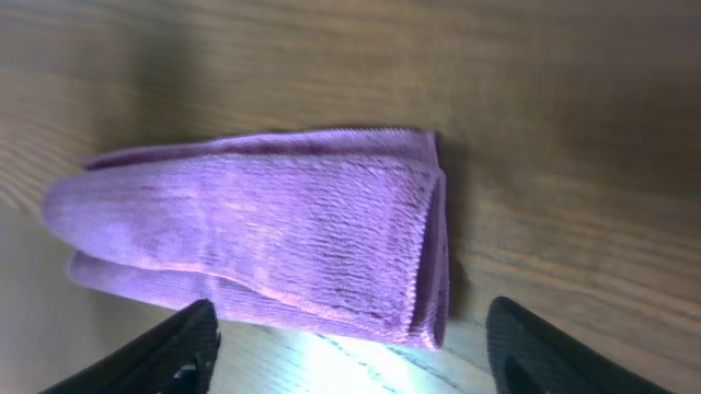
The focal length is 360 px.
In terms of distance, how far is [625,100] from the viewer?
0.501ft

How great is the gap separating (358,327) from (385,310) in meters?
0.02

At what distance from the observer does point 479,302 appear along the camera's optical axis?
0.564 ft

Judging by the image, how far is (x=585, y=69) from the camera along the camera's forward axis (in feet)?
0.53

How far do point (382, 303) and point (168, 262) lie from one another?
156 millimetres

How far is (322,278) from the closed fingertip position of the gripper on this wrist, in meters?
0.09

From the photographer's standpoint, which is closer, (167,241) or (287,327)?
(287,327)

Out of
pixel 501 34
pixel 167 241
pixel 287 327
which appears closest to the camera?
pixel 501 34

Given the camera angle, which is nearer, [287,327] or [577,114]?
[577,114]

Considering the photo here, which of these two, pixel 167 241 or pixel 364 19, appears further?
pixel 167 241

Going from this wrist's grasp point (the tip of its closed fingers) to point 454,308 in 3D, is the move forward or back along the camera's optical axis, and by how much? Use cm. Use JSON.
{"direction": "forward", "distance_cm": 8.2}

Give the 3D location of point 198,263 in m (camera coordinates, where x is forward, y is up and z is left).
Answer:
(0.232, -0.045, 0.097)

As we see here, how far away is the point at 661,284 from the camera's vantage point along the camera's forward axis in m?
0.14

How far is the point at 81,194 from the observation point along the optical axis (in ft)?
0.88

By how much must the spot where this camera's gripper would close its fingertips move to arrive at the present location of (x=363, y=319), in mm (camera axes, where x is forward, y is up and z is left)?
(83, -27, -8)

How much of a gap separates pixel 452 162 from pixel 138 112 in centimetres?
25.8

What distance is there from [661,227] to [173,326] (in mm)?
181

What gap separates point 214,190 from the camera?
222 mm

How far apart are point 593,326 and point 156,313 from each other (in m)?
0.28

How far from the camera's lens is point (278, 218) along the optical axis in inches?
7.95

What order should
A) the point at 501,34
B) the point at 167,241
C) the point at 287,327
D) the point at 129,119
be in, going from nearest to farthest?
the point at 501,34
the point at 287,327
the point at 167,241
the point at 129,119

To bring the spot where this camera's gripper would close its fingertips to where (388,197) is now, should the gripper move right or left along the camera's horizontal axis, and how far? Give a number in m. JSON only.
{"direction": "right", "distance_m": 0.020}

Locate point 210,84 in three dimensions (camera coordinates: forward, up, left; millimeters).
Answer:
(259, 81, 100)

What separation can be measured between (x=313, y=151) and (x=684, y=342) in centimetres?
18.9

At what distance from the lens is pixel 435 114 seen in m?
0.19

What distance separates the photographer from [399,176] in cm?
17.3

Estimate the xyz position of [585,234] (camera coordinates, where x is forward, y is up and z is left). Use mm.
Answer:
(155, -17, -105)
